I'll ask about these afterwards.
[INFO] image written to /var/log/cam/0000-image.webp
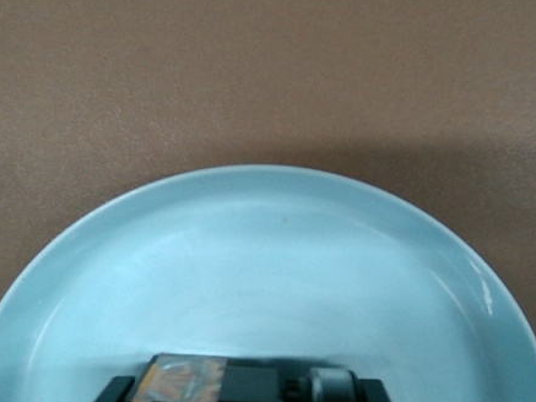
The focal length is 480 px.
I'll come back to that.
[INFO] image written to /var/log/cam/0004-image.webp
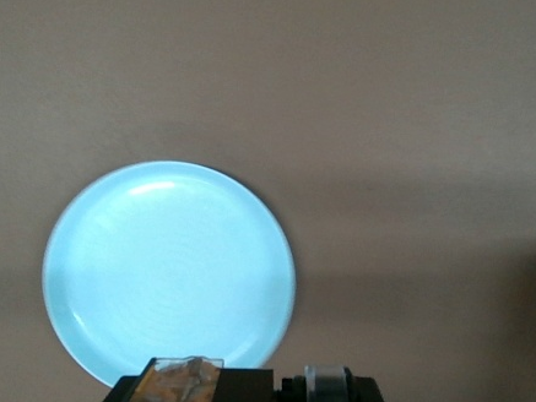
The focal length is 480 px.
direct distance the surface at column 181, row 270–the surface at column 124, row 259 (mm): 44
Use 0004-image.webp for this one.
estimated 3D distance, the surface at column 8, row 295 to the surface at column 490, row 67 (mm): 416
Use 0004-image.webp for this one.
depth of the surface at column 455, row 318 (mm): 389
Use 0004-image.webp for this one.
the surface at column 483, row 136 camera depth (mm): 379
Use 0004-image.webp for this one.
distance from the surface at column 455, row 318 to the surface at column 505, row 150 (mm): 144
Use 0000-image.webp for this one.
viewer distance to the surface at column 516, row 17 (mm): 153
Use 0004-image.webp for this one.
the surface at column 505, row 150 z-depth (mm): 381
